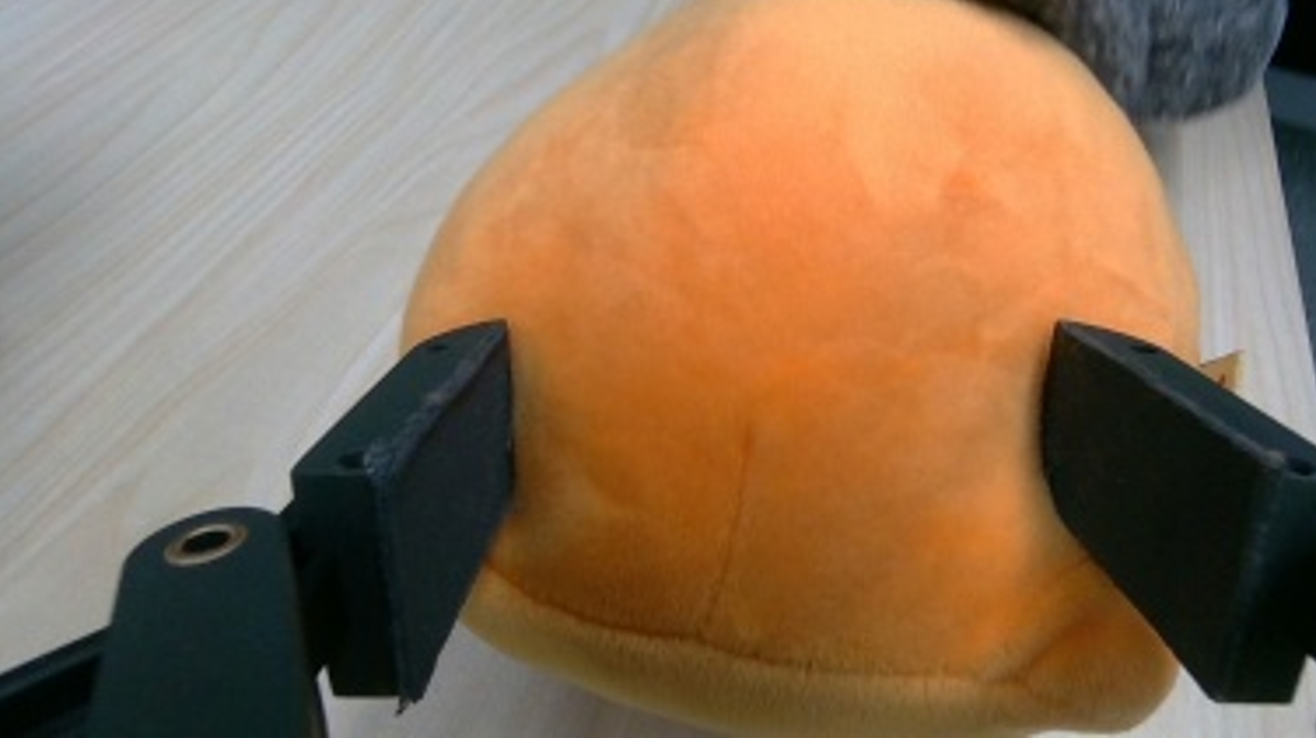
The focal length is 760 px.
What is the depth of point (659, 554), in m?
0.088
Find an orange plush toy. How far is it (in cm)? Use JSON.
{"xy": [785, 236], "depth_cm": 8.5}
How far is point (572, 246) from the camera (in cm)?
9.0
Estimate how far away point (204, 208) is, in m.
0.233
